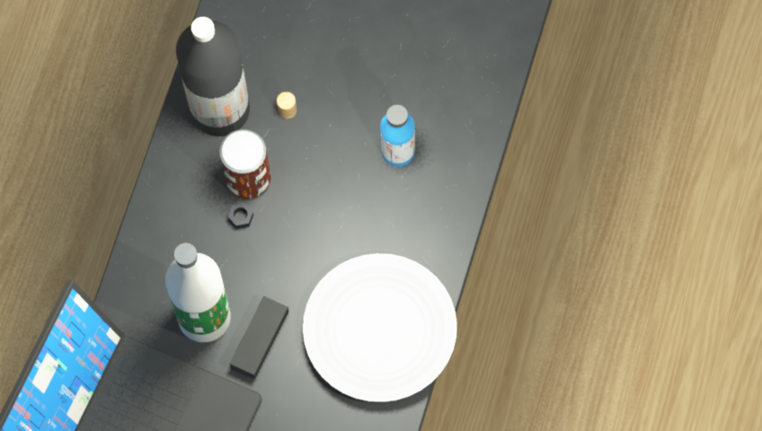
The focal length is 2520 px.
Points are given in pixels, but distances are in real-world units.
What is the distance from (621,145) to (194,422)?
3.987ft

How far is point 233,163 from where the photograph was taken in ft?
11.71

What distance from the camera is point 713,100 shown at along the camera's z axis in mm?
4499

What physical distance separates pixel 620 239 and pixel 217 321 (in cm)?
109.3

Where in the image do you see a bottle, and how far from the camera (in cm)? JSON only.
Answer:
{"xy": [213, 77], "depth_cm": 349.4}

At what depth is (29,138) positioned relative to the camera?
4497 millimetres

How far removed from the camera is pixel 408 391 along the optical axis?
11.700 ft

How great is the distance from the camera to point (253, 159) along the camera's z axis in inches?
140.64

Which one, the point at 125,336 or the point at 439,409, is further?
the point at 439,409

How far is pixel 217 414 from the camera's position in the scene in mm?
3568

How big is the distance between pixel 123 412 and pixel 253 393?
186 millimetres

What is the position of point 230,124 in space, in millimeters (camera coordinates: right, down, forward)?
(-220, -133, 3677)

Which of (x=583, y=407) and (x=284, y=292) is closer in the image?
(x=284, y=292)

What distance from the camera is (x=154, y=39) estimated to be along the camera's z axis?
14.939 feet

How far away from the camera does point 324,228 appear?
3666 millimetres

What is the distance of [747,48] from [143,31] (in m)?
1.09

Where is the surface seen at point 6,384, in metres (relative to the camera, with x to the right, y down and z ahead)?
(-0.647, 0.293, 4.354)

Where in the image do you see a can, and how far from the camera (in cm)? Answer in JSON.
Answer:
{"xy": [245, 163], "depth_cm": 357.0}
